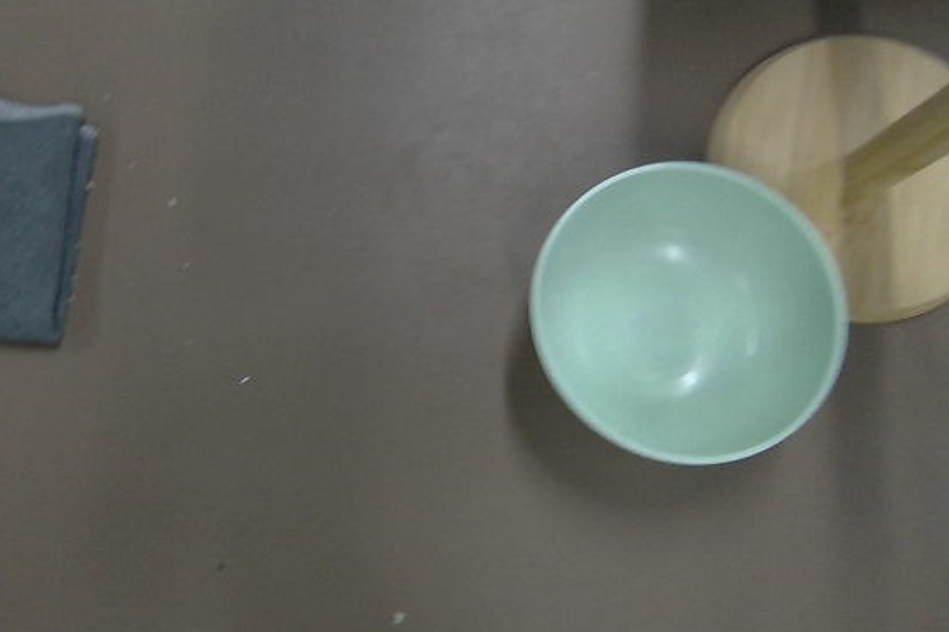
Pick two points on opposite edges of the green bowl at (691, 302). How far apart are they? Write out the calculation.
Actual size ≈ 13.7 cm
Edges: (530, 313), (845, 313)
Size in the image = 845 − 530 = 315 px
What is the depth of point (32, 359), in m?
0.409
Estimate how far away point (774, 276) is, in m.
0.371
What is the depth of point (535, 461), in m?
0.396
